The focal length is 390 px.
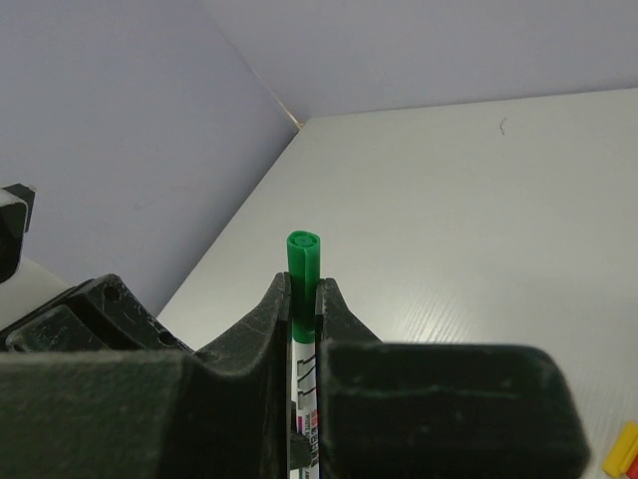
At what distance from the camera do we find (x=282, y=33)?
725 mm

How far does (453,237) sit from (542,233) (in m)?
0.10

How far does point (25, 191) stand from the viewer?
163 mm

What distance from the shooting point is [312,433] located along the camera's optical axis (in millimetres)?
165

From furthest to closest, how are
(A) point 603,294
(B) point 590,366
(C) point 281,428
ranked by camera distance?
(A) point 603,294 → (B) point 590,366 → (C) point 281,428

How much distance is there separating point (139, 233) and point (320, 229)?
0.37m

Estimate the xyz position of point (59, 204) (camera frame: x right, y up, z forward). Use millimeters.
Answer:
(-458, 56, 665)

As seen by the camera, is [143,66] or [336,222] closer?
[336,222]

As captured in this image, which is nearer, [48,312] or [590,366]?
[48,312]

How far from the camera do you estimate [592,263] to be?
37.3cm

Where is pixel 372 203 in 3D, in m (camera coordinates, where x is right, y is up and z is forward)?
(0.071, 0.052, 0.608)

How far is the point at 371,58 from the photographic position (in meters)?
0.67

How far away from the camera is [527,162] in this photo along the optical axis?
0.49 m

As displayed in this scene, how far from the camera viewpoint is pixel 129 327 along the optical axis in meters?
0.17

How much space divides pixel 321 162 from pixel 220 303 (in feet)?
1.07

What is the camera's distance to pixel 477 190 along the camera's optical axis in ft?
1.67

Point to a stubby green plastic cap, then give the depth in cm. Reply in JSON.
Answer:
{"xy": [303, 249], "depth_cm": 14.0}

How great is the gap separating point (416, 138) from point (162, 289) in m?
0.58
